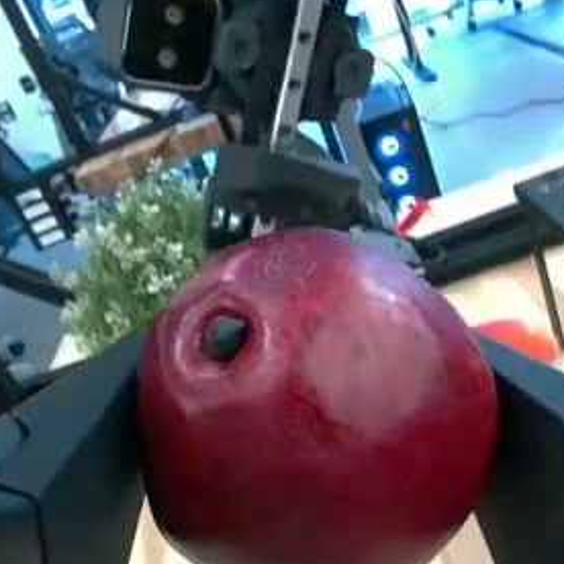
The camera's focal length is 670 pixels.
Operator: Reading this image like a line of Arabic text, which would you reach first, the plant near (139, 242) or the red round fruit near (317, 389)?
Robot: The red round fruit.
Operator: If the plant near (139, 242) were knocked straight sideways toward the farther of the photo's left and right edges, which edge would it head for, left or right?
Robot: Right.
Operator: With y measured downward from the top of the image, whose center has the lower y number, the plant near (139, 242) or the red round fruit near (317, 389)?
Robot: The plant.
